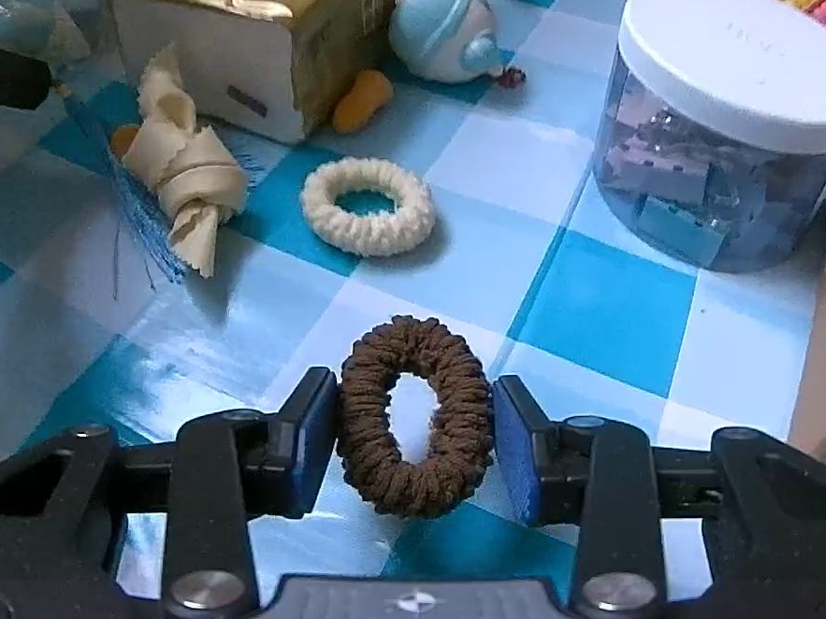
<question>Quick check: the cream scrunchie at x=400, y=229 wider than 10 cm? (yes/no)</question>
<answer>No</answer>
<question>For the brown scrunchie at x=421, y=347 and the knotted cream cloth, which is farther from the camera? Answer in a sentence.</question>
<answer>Comparing how far the brown scrunchie at x=421, y=347 and the knotted cream cloth are from the camera, the farther is the knotted cream cloth.</answer>
<question>At what distance from the camera does the cream scrunchie at x=400, y=229 appear? Answer in a sentence.</question>
<answer>The distance from the camera to the cream scrunchie at x=400, y=229 is 23.7 cm.</answer>
